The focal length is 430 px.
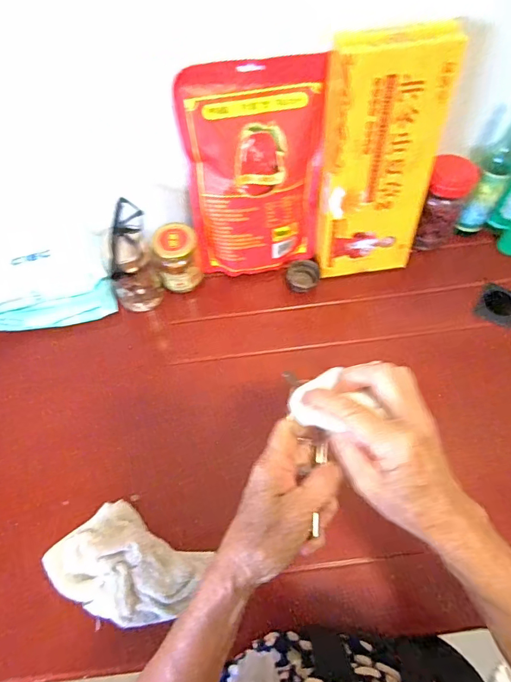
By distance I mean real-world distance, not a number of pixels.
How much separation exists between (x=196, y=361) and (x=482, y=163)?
1.659 feet

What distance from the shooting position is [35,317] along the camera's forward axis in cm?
64.2

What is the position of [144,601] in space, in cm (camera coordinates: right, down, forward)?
(-11.8, 27.5, 43.9)

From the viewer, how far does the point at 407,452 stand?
0.935 ft

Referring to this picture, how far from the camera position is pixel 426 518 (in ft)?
0.94

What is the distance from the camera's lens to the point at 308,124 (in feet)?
1.89

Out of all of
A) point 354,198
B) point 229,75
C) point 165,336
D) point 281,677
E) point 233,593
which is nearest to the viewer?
point 233,593

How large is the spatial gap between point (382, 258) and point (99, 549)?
55.6 cm

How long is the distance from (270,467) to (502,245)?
61.2 centimetres

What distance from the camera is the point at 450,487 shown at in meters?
0.29

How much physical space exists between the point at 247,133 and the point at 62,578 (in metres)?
0.57

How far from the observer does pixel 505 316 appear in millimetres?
637

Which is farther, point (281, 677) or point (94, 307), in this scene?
point (94, 307)

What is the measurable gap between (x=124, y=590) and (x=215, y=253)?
0.47 meters

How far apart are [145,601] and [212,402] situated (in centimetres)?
31.4

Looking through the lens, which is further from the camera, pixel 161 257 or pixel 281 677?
pixel 161 257

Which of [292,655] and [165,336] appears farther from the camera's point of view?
[165,336]

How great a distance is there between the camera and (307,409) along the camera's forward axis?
32.5 cm

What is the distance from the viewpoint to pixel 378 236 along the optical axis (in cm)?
64.7

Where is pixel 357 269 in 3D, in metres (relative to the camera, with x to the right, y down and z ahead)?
(0.155, -0.109, 0.685)

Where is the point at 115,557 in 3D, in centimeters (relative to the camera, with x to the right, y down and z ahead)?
(-15.4, 23.7, 45.6)

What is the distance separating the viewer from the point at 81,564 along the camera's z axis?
18.13 inches

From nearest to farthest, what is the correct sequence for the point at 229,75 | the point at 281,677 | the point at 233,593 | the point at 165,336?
1. the point at 233,593
2. the point at 281,677
3. the point at 229,75
4. the point at 165,336
